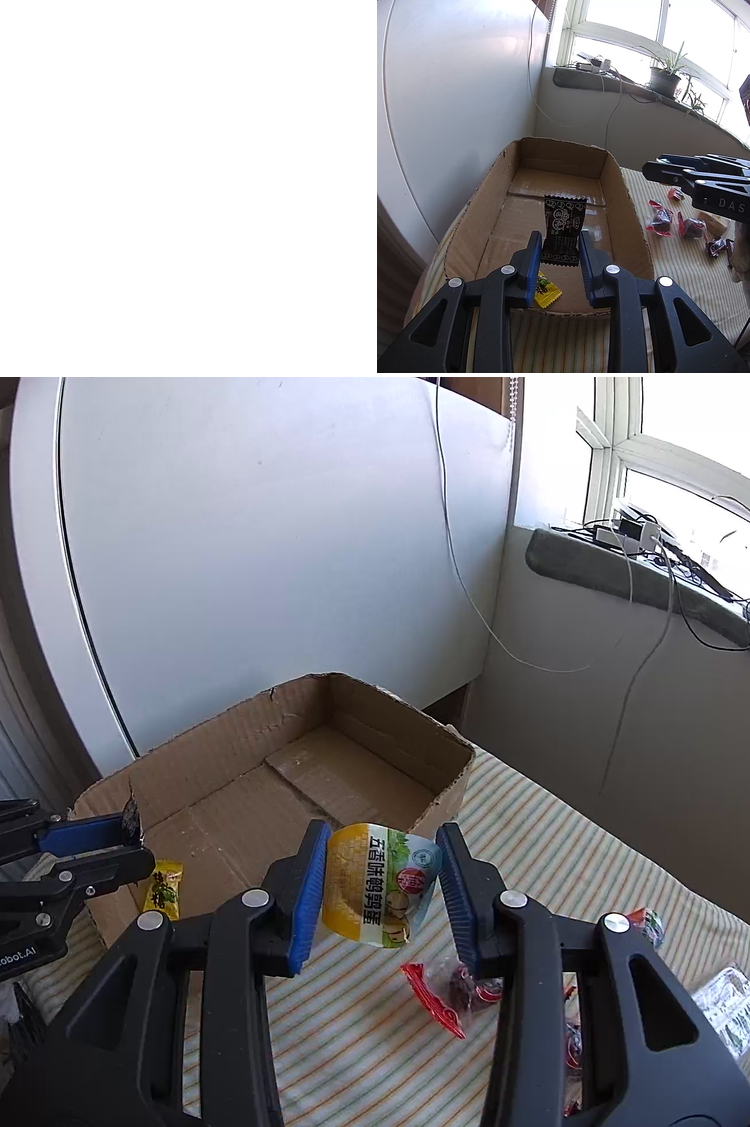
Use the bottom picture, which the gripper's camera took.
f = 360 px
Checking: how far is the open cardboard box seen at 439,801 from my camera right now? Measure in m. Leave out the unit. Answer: 0.202
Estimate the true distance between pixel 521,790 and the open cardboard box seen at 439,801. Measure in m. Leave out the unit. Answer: 0.129
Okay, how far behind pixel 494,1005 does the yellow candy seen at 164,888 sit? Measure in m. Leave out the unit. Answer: 0.032
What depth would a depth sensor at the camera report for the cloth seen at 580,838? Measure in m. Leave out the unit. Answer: 0.253
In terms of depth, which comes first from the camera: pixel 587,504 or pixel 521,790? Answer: pixel 521,790
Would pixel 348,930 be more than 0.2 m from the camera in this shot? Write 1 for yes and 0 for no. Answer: 0
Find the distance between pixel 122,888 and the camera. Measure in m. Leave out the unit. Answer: 0.195
